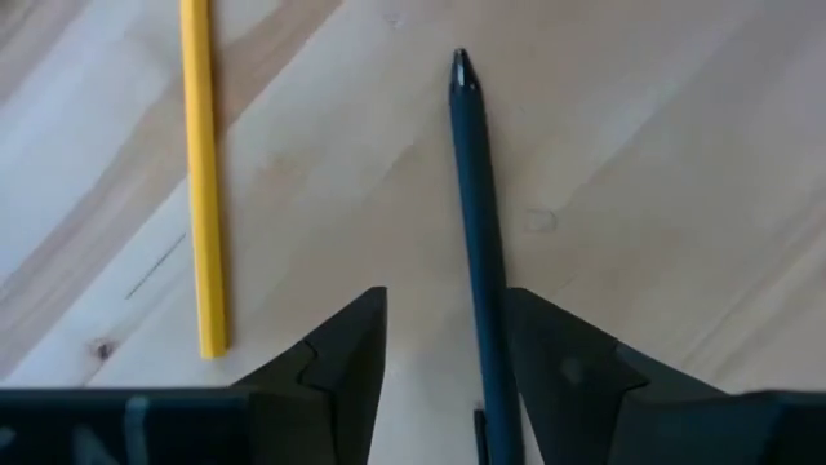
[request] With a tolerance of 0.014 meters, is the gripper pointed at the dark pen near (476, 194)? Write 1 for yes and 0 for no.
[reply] 0
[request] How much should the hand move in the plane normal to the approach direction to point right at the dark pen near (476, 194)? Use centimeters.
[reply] right: 0.7 centimeters and up: 2.6 centimeters
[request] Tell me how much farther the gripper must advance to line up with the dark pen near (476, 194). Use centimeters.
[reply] 1.7 centimeters
